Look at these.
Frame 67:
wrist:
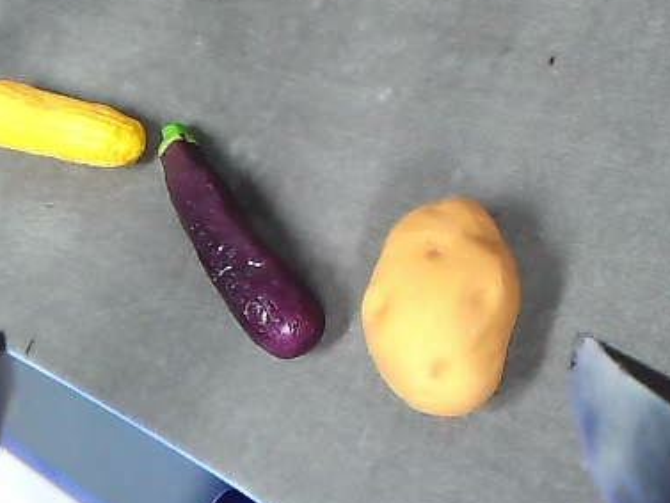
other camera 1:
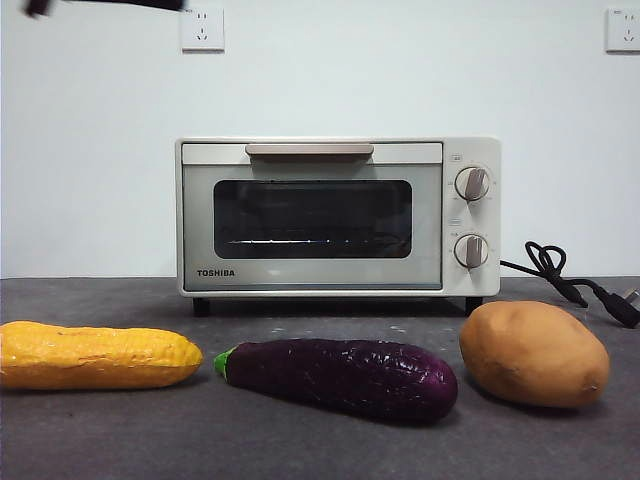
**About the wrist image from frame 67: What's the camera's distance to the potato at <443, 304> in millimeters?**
around 328 mm

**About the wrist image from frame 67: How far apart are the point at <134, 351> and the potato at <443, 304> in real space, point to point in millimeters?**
around 194 mm

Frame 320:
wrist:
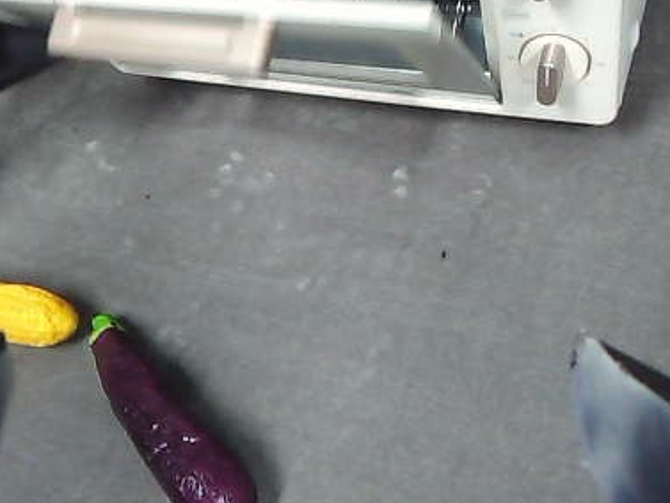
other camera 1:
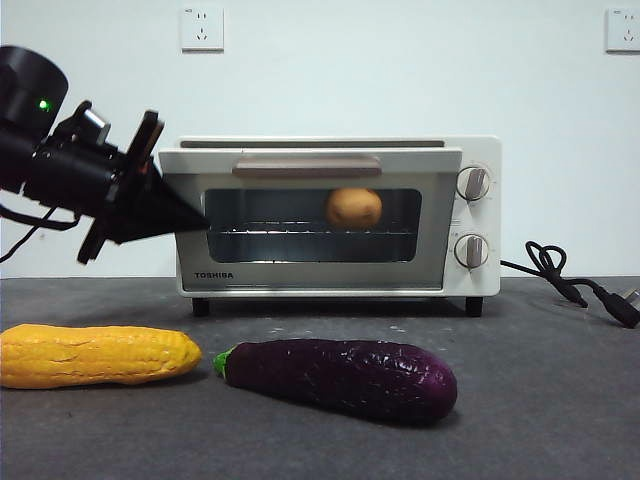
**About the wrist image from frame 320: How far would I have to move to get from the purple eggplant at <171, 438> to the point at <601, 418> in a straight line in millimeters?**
around 323 mm

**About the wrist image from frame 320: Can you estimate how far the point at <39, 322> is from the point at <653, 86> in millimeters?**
around 406 mm

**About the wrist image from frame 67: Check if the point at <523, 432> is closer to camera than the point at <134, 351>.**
yes

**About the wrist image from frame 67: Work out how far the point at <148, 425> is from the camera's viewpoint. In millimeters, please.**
around 426 mm

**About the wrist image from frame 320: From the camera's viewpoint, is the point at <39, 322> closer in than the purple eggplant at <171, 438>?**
no

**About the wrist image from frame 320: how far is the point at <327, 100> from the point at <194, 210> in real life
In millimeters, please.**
around 124 mm

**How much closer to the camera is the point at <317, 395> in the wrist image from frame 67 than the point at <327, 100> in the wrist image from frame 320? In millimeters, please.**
170 mm

